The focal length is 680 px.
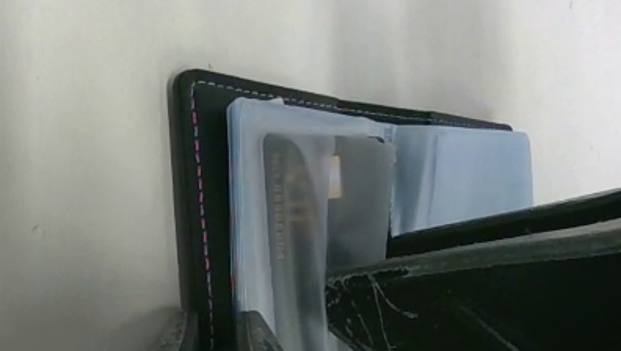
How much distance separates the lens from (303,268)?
0.167 m

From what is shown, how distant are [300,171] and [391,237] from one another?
4.2 centimetres

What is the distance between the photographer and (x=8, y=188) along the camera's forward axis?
12.1cm

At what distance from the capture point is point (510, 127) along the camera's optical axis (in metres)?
0.271

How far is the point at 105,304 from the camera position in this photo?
0.437 ft

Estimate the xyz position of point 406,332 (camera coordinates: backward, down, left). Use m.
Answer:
(-0.152, 0.035, -0.021)

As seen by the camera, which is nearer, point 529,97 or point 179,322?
point 179,322

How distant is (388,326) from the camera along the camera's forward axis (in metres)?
0.154

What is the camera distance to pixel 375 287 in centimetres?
15.6

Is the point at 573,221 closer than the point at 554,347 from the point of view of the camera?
No

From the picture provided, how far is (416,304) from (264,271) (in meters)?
0.035

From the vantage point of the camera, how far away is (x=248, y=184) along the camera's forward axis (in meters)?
0.156

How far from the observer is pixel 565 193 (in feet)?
1.044

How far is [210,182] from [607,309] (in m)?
0.083

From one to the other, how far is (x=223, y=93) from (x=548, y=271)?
0.260ft

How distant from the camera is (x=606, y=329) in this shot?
0.126 m

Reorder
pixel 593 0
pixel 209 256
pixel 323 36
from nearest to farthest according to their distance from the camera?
pixel 209 256 → pixel 323 36 → pixel 593 0

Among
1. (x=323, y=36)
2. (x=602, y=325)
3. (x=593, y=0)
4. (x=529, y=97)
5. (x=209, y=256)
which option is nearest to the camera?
(x=602, y=325)

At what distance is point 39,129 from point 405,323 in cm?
8.8

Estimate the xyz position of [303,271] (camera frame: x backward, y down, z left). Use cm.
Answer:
(-16.7, 2.4, 0.2)

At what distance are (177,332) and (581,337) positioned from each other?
7.5 cm

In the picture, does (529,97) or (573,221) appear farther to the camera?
(529,97)

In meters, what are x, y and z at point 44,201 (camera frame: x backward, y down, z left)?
(-0.126, 0.005, 0.052)
